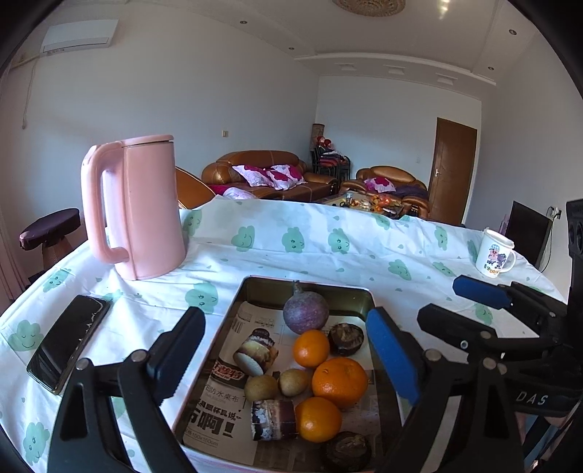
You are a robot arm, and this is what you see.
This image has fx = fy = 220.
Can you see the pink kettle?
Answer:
yes
